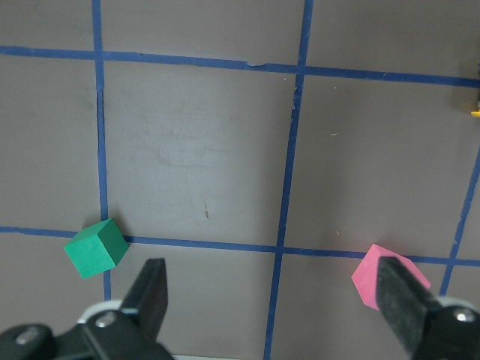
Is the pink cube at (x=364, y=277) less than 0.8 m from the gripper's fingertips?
Yes
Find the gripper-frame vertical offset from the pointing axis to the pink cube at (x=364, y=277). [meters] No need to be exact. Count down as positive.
0.15
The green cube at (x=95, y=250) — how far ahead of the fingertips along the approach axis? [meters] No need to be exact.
0.25
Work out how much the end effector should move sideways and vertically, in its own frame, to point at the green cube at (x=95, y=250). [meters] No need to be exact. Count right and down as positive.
(-0.20, 0.10)
